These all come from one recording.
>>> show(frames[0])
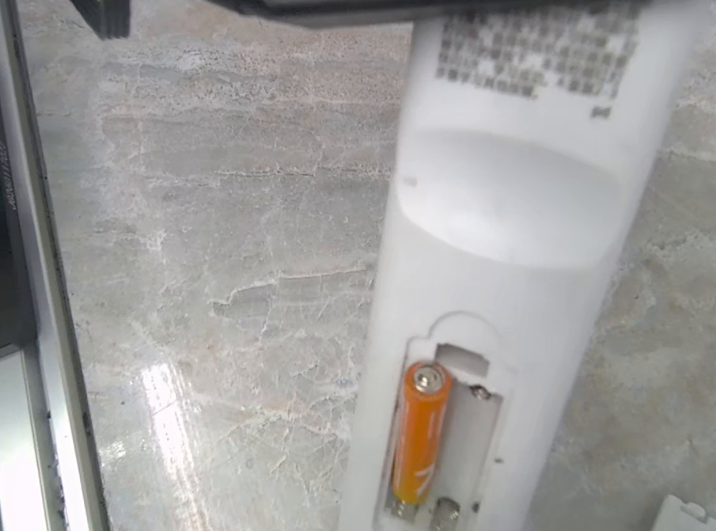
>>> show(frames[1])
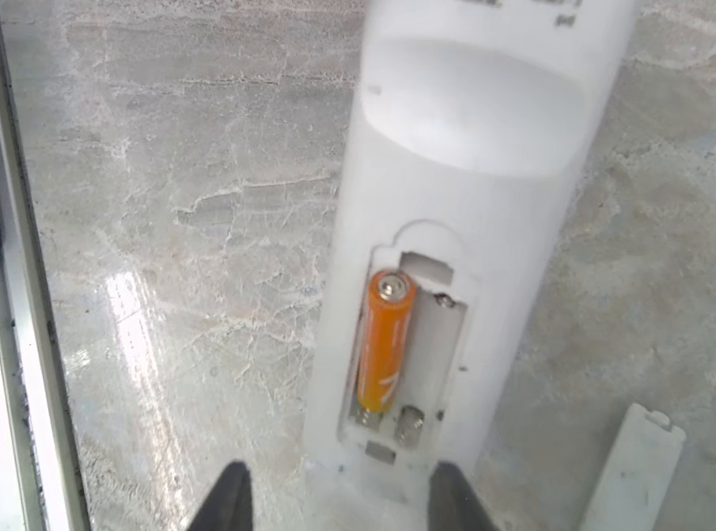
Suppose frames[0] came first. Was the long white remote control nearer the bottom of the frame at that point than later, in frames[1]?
Yes.
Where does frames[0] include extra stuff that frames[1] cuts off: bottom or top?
Top.
